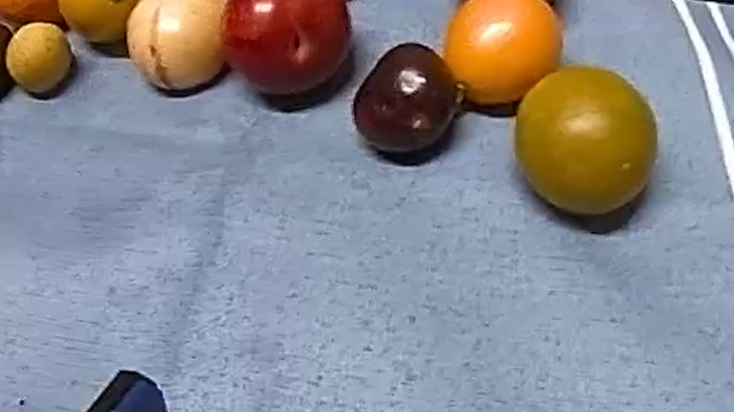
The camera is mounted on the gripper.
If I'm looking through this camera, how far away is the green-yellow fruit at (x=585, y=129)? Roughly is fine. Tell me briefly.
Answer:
Close to 0.18 m.
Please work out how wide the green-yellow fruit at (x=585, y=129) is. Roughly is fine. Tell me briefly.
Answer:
Best guess: 0.04 m.
